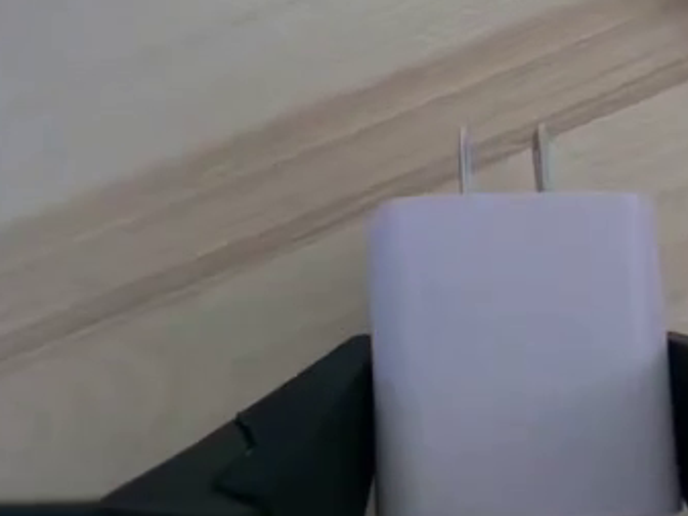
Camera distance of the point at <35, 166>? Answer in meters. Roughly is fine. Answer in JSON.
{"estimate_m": 0.13}

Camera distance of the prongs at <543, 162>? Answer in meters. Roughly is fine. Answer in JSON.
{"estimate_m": 0.12}

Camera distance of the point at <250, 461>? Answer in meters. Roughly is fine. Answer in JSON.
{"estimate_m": 0.07}

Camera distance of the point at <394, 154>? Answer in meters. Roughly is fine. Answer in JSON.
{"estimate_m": 0.12}

